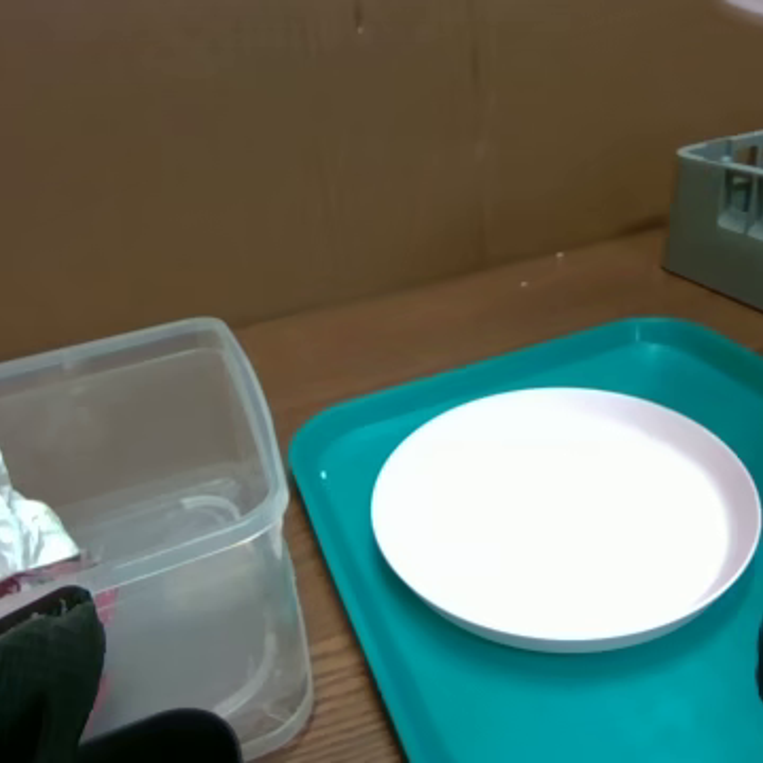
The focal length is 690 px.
If the round white plate at (x=566, y=509) were pushed to the right in the image, would it end up nearer the photo's centre? Answer: No.
Rotating the image by a half turn, which half holds the round white plate at (x=566, y=509), left or right? Answer: Left.
